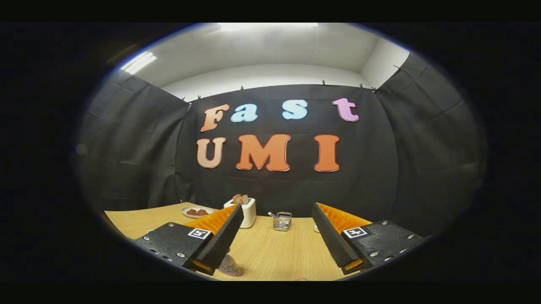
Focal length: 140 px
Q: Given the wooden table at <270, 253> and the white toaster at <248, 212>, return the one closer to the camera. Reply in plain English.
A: The wooden table is closer to the camera.
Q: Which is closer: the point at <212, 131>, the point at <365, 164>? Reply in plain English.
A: Should be the point at <365, 164>.
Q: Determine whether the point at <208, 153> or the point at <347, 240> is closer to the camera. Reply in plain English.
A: It looks like the point at <347, 240> is nearer.
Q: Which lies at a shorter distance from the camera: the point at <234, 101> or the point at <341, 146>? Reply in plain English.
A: The point at <341, 146>, by the look of it.
